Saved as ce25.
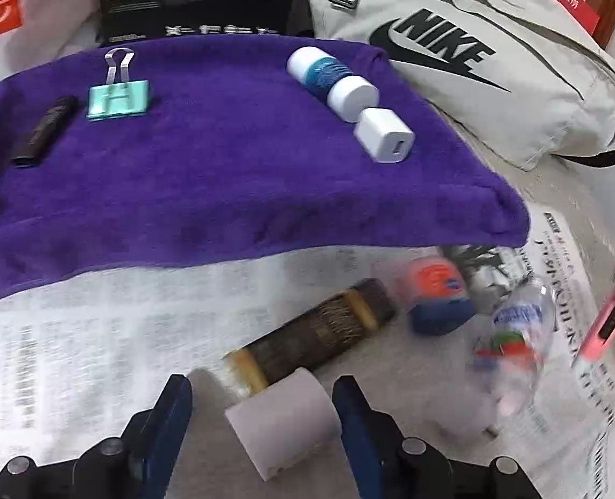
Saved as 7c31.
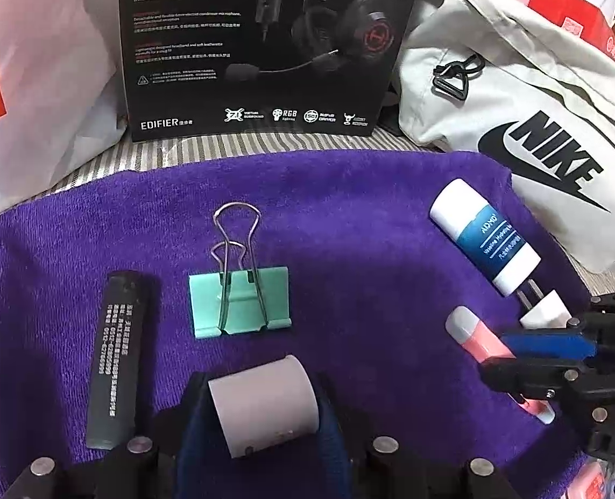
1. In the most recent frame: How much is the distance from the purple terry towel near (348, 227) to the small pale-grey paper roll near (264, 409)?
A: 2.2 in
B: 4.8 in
B
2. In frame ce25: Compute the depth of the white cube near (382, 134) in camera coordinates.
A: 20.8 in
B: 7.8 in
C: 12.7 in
B
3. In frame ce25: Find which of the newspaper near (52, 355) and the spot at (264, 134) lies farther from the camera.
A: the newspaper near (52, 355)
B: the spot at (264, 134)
B
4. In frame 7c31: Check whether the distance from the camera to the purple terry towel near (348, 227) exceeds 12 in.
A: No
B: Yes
A
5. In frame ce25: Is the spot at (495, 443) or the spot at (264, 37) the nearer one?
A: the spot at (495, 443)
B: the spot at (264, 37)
A
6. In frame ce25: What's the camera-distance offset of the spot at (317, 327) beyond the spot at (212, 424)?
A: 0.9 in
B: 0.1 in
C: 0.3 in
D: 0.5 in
A
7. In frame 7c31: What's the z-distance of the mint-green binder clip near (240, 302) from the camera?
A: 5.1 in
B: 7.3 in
A
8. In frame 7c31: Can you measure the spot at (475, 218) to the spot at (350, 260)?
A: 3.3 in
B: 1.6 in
A
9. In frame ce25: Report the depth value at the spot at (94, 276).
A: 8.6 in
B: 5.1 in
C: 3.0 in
B
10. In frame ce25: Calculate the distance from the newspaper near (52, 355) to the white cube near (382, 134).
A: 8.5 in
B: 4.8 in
A
